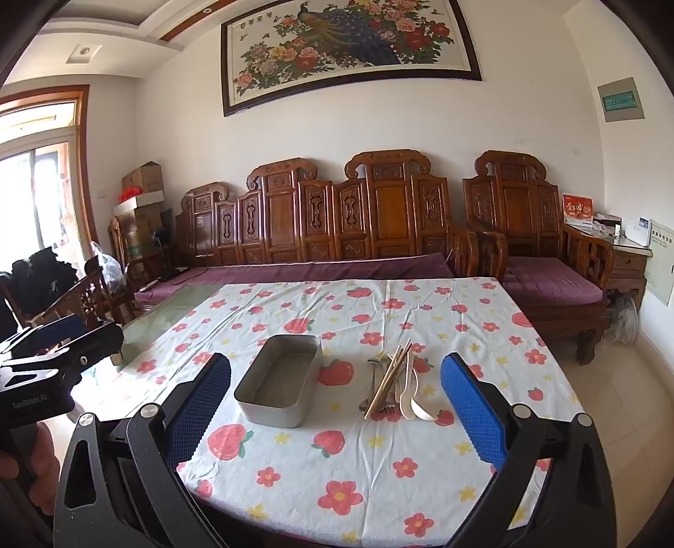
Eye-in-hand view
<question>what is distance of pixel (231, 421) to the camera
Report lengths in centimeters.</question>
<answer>Maybe 39.4 cm.</answer>
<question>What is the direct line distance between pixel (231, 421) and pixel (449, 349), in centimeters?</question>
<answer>I'd say 46.5 cm.</answer>
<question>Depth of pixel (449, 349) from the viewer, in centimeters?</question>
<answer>51.7 cm or so.</answer>
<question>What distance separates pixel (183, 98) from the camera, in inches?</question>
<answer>It's 59.5 in away.</answer>
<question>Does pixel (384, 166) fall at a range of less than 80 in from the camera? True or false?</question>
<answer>true</answer>
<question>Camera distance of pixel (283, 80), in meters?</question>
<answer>Close to 1.335 m.</answer>
